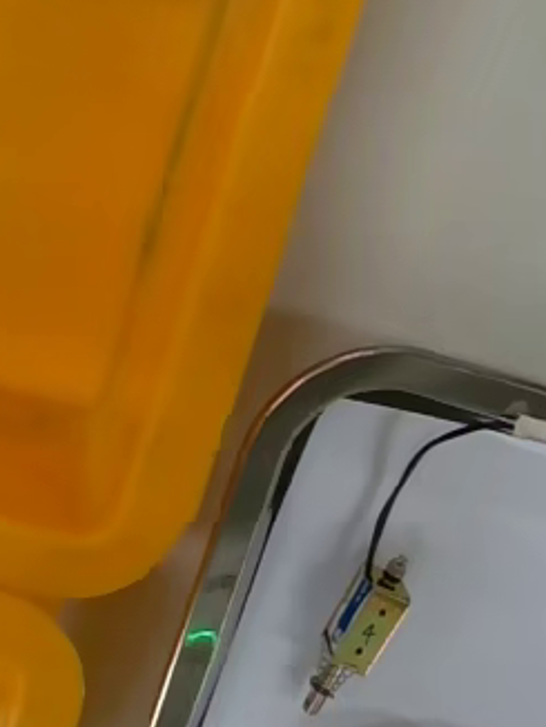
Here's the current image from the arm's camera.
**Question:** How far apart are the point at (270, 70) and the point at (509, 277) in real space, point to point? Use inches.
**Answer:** Around 4.8 in.

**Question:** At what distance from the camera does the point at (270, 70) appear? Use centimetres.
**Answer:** Around 16.5 cm.

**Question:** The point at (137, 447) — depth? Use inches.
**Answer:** Around 7.3 in.

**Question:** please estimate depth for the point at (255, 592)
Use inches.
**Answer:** Around 10.8 in.

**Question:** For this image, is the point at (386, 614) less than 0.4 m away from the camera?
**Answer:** Yes.

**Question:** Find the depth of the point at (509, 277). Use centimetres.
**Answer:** Around 26.0 cm.

